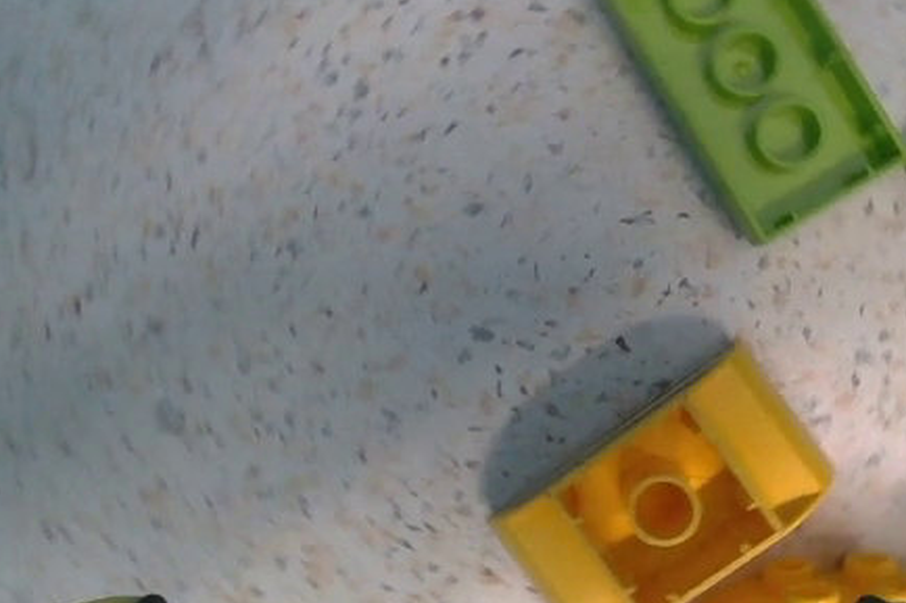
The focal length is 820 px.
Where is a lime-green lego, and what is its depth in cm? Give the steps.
Position in the image: (712, 5)
Endpoints: (668, 107), (824, 13)
Size in pixels = sqrt((824 - 668)^2 + (107 - 13)^2) = 182 px
Actual size ≈ 3.3 cm
Distance from the camera = focal length * actual size / size in pixels = 820 * 3.3 / 182 = 14.9 cm
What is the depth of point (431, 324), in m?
0.17
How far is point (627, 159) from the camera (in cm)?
16.8
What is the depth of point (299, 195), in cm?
17.5
